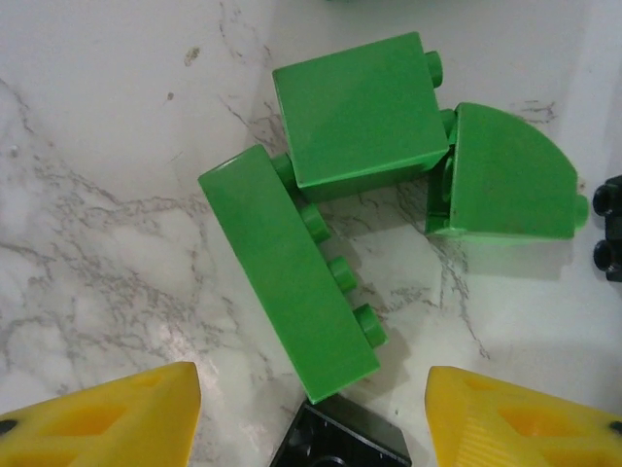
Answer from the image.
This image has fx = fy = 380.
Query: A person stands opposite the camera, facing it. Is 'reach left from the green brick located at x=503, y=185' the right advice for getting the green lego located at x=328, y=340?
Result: no
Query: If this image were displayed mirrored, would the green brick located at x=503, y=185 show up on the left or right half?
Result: left
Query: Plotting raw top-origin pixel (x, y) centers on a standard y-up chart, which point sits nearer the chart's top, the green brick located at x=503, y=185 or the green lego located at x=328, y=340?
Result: the green lego
